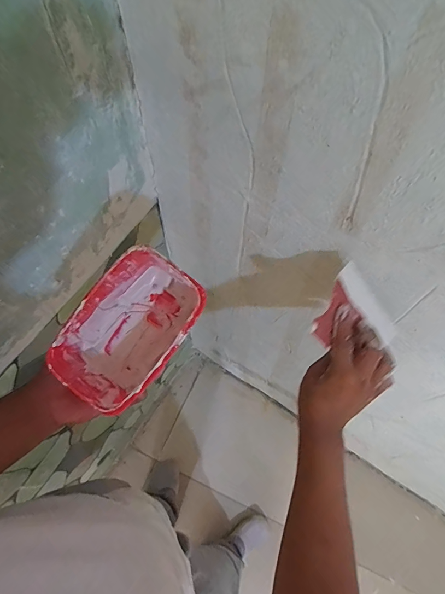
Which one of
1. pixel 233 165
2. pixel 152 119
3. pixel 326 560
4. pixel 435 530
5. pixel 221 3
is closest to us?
pixel 221 3

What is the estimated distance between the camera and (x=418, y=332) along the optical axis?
1.747 ft

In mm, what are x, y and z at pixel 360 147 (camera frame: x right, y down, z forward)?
(133, -144, 349)

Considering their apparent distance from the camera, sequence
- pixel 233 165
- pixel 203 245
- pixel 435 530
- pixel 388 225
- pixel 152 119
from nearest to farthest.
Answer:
pixel 388 225, pixel 233 165, pixel 152 119, pixel 203 245, pixel 435 530

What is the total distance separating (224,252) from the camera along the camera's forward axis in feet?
2.269

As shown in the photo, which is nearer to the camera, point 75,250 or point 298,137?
point 298,137

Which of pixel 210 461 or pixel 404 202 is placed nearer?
pixel 404 202

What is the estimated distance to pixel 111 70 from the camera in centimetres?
41.8

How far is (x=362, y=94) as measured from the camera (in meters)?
0.308

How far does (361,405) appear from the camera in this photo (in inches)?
17.37

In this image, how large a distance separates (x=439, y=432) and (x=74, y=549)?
757 mm

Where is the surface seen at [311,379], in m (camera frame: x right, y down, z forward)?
(0.110, 0.102, 0.447)

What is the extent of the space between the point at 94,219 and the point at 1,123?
0.203m

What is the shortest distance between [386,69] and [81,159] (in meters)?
0.349

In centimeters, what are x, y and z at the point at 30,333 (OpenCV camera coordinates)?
(-28.8, 5.4, 54.2)

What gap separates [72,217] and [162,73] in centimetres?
22.5

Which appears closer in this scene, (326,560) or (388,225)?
(326,560)

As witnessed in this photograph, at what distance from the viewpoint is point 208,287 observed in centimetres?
85.7

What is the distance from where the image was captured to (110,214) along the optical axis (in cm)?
56.6

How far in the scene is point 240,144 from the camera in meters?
0.438

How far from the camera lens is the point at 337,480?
15.57 inches

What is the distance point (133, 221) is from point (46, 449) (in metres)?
0.551

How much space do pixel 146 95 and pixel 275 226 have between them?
9.86 inches
